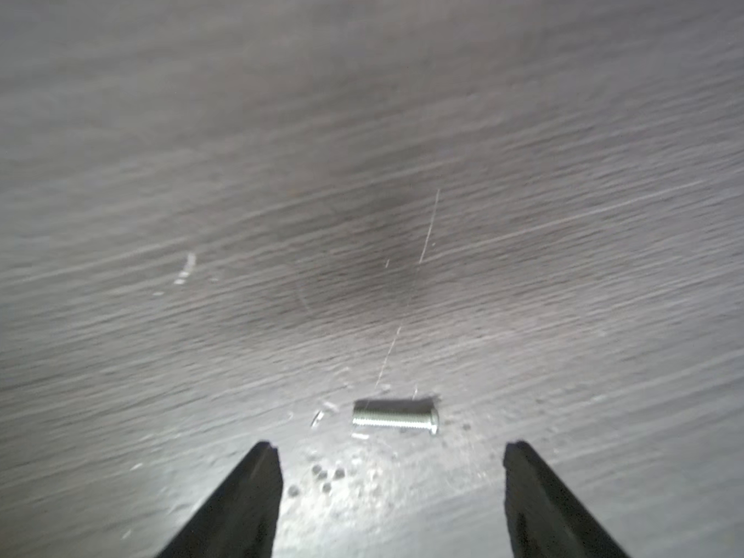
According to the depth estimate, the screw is 0.14 meters from the camera.
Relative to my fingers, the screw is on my left.
